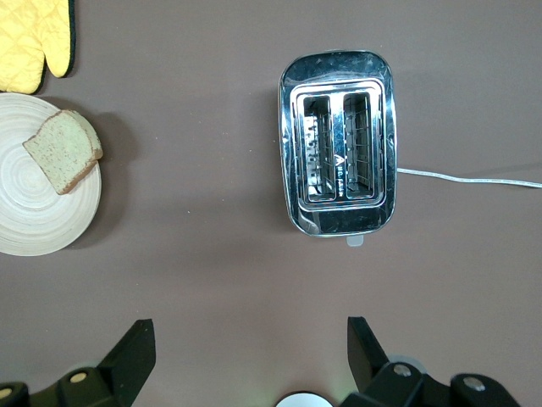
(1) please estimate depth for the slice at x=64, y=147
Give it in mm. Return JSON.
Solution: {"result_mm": 611}
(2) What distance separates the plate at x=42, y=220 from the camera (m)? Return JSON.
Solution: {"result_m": 0.648}
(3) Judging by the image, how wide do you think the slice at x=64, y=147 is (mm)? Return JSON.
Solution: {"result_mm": 130}
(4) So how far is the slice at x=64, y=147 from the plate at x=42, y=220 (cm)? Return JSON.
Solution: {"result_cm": 15.9}
